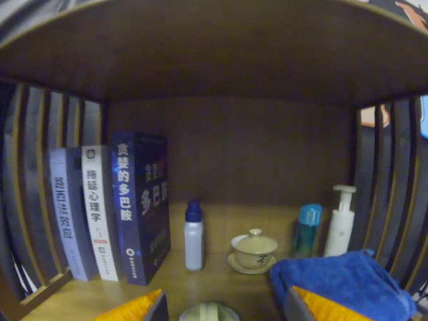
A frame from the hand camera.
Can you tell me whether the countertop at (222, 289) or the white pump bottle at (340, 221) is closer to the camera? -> The countertop.
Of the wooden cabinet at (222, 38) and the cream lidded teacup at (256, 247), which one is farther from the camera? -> The cream lidded teacup.
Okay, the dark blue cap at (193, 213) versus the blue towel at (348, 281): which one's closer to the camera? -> The blue towel.
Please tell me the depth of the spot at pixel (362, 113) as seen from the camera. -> 41.6 cm.
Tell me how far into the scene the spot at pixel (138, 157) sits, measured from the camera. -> 32.8 cm.
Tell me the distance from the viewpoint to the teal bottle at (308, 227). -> 36.6 cm.
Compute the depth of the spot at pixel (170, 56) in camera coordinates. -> 26.3 cm.
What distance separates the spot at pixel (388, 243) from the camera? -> 28.2 cm.
